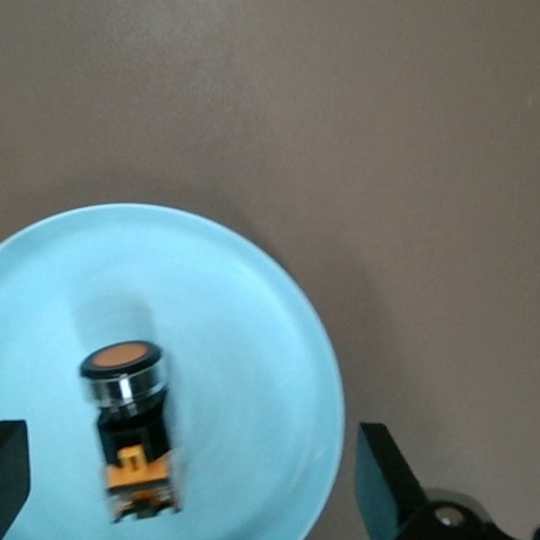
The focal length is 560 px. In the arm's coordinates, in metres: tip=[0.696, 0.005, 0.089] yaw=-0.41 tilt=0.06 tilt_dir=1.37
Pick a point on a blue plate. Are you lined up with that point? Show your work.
Blue plate: pixel (89, 279)
Going straight down, the gripper lands at: (207, 375)
Offset right in the picture ≈ -0.053 m
Offset up in the picture ≈ 0.045 m
Picture right, in the arm's axes = (cos(yaw), sin(yaw)) = (cos(-0.41), sin(-0.41)) = (0.917, -0.399)
Picture up, in the arm's axes = (-sin(yaw), cos(yaw)) = (0.399, 0.917)
Move = offset right * picture right + offset up * picture up = -0.053 * (0.917, -0.399) + 0.045 * (0.399, 0.917) = (-0.031, 0.062) m
New position = tip + move = (0.696, 0.005) + (-0.031, 0.062) = (0.665, 0.067) m
Distance to move = sqrt((-0.031)^2 + 0.062^2) = 0.069 m
Lined up (within 0.02 m)? 0.069 >= 0.02, so no
